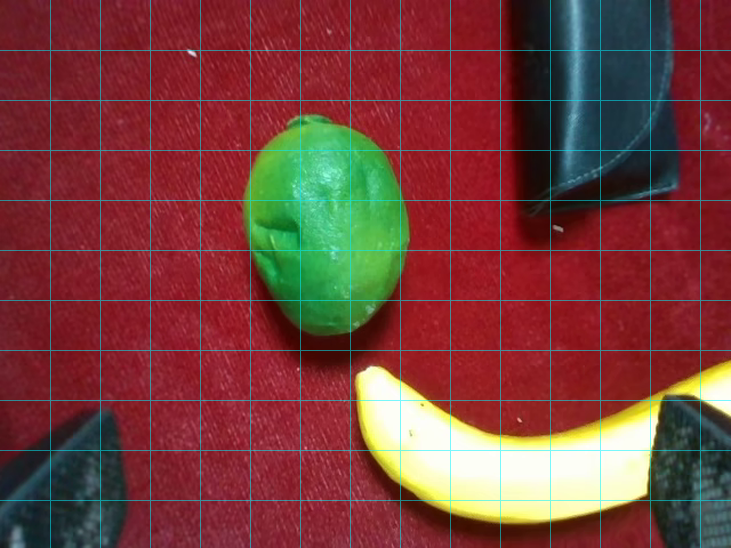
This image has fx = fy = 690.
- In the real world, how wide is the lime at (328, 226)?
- approx. 6.0 cm
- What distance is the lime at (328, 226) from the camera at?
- approx. 23.9 cm
